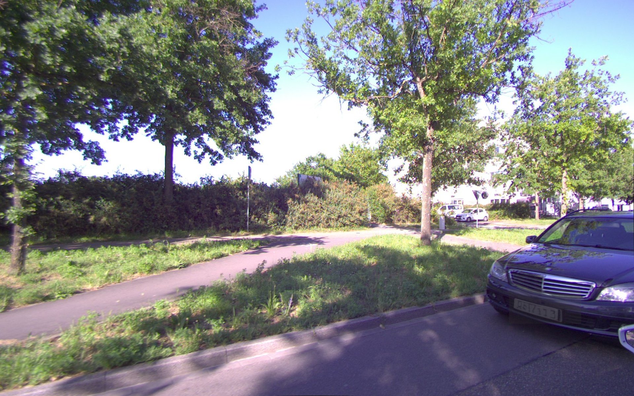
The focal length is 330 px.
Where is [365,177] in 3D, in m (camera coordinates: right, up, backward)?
(4.00, 1.92, -28.37)

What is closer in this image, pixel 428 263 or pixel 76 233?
pixel 428 263

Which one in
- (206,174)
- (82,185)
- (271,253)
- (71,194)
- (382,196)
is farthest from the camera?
(382,196)

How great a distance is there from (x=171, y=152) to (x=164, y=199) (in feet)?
7.12

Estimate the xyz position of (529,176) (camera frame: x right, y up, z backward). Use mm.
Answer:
(20341, 2259, -31513)

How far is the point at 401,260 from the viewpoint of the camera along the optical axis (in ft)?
24.3

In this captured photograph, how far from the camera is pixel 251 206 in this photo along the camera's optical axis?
1557 cm

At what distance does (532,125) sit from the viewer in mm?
14634

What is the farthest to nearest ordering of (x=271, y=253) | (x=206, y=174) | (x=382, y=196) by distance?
(x=382, y=196) > (x=206, y=174) > (x=271, y=253)

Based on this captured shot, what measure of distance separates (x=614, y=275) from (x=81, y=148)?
17764mm

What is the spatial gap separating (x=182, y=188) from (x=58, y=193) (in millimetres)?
4704

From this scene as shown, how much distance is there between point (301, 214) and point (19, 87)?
11.9 metres

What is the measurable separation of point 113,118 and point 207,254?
3608 mm

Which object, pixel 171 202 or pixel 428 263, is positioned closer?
pixel 428 263

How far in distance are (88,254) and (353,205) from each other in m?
13.4

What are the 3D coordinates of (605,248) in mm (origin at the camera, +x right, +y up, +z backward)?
(3628, -585, -4124)

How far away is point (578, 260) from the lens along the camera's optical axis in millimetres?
4050

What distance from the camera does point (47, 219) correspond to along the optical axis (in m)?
11.4

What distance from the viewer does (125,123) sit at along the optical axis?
46.5 feet

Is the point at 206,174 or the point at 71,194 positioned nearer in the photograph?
the point at 71,194

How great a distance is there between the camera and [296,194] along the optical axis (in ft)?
55.9

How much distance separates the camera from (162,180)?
47.2ft

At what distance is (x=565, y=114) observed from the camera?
43.9ft
